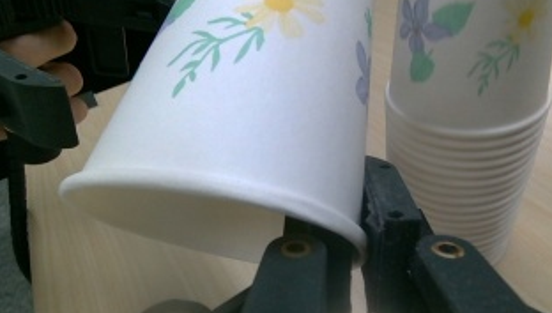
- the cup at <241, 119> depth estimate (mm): 75
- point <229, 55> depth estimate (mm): 81
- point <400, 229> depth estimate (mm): 74
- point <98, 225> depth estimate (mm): 303
